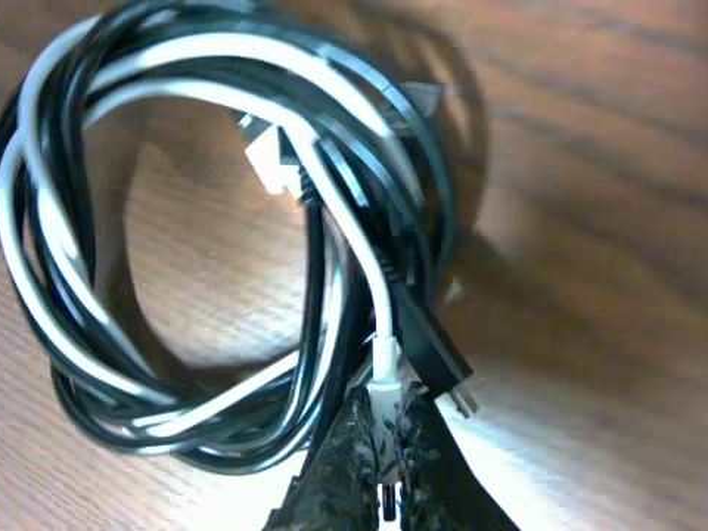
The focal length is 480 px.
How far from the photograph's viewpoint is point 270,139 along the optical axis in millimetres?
121

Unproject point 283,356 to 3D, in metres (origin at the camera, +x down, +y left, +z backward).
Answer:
(0.024, 0.019, -0.130)

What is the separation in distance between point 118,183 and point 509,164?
0.112m

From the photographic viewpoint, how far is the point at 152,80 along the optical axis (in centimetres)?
11.5

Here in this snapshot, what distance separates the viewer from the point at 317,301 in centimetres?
11.5

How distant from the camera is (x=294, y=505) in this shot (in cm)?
6.2

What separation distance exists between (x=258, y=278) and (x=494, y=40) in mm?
83

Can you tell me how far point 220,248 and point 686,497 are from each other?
0.126m

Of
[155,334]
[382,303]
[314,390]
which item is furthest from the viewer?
[155,334]

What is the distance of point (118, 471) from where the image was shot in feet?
0.504

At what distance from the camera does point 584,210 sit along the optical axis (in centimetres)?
10.1

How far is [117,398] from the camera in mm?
135

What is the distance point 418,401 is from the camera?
8.5 cm

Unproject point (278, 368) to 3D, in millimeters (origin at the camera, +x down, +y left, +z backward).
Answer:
(26, 19, -123)

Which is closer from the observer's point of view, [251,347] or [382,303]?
[382,303]

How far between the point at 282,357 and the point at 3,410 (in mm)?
112

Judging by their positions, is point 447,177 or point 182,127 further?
point 182,127

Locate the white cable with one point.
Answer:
(370, 269)
